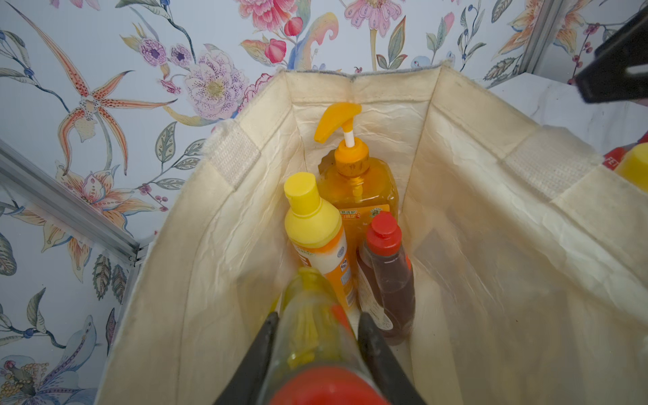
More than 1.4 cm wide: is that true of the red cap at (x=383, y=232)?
Yes.
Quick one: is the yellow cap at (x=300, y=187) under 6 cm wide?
Yes.
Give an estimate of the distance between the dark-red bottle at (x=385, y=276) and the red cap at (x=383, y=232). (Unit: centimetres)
Approximately 4.5 cm.
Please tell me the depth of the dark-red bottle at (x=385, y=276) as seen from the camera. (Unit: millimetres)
Approximately 202 mm.
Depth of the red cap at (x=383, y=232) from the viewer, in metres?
Approximately 0.181 m.
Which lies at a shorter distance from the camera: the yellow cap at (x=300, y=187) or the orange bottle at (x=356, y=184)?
The yellow cap.
